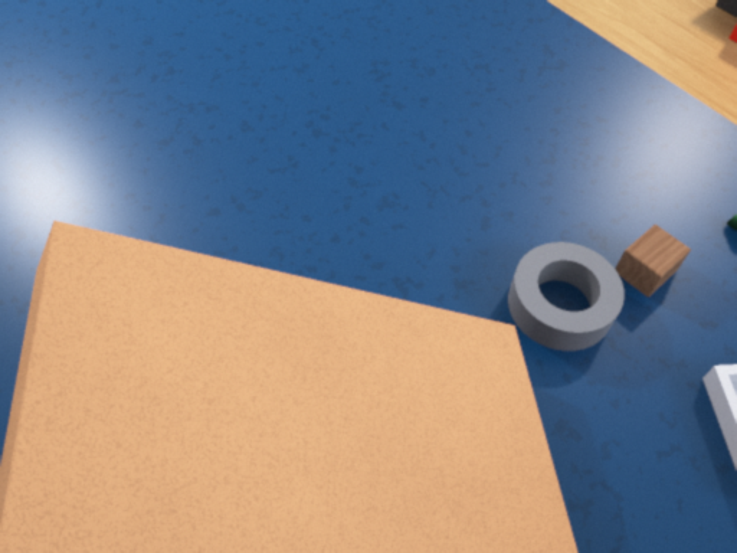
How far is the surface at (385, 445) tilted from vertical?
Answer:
About 59°.
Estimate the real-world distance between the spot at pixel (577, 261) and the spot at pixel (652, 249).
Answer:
About 41 millimeters.
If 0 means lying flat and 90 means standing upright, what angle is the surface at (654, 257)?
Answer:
About 0°.
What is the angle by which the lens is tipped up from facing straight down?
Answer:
About 34°.
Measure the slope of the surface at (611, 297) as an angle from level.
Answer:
About 0°.
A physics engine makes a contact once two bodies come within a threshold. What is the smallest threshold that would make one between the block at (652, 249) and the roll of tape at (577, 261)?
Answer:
About 12 millimeters.
